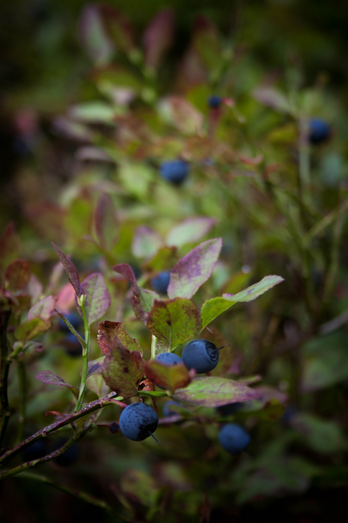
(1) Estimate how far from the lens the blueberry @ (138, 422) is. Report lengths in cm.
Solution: It's 9.7 cm away.
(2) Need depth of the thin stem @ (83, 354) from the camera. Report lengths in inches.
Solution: I'd say 3.9 in.
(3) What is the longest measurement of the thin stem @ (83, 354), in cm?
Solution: 2.2 cm.
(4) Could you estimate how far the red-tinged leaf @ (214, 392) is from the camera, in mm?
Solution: Somewhere near 92 mm.
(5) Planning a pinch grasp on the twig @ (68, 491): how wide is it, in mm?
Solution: About 1 mm, judging by the image.
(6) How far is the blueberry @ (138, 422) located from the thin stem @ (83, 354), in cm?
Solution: I get 1.7 cm.
